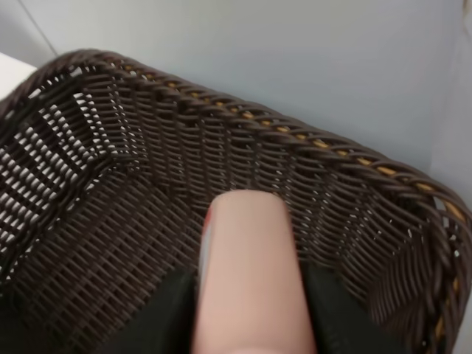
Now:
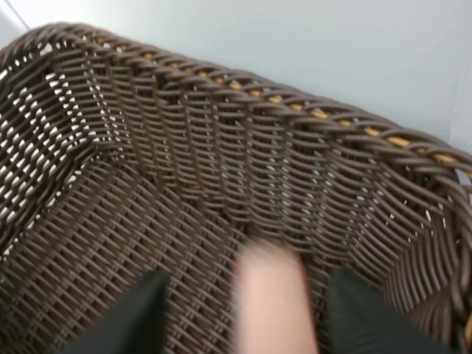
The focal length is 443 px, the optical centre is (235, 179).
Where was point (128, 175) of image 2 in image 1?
[143, 185]
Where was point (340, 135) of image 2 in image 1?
[337, 163]
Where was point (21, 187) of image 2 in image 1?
[45, 192]
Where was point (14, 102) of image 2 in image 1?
[44, 117]
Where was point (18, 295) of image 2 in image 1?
[38, 290]
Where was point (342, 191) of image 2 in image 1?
[337, 209]
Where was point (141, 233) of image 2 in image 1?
[153, 238]
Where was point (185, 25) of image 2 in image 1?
[201, 54]
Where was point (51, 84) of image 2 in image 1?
[78, 102]
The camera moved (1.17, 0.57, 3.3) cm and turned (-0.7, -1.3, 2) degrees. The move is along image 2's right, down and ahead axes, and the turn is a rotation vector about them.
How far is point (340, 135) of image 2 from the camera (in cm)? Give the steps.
Match in image 1: (337, 163)
Lens distortion: small
With the camera's turn undone = (337, 163) rotated by (0.7, 1.3, -2) degrees = (347, 154)
Disparity in y = 154 − 135 = 19 px
Pixels from centre = 154 − 179 = -25 px
Depth = (focal length × move down − pixels from centre × move ahead) / disparity = (443 × 0.57 − (-25) × 3.3) / 19 = (252.51 − (-82.5)) / 19 = 335.01 / 19 = 17.6 cm
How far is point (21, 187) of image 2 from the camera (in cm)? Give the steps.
Match in image 1: (45, 192)
Lens distortion: small
With the camera's turn undone = (45, 192) rotated by (0.7, 1.3, -2) degrees = (57, 193)
Disparity in x = 57 − 21 = 36 px
Pixels from centre = 57 − 235 = -178 px
Depth = (focal length × move right − pixels from centre × move ahead) / disparity = (443 × 1.17 − (-178) × 3.3) / 36 = (518.31 − (-587.4)) / 36 = 1105.71 / 36 = 30.7 cm
